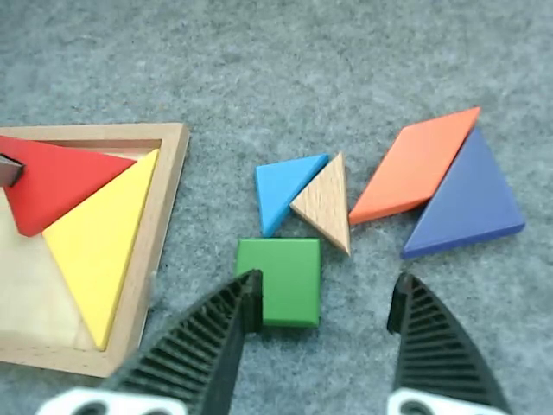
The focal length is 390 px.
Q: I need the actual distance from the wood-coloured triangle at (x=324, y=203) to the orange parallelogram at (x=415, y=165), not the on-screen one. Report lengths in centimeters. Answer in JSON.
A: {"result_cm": 4.1}
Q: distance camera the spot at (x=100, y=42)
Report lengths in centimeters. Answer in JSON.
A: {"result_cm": 24.6}
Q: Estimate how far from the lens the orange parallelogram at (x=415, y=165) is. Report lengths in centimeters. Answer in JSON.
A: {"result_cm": 16.1}
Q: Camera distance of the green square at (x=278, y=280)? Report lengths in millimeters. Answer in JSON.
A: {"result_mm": 154}
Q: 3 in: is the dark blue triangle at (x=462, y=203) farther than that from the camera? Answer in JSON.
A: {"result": true}
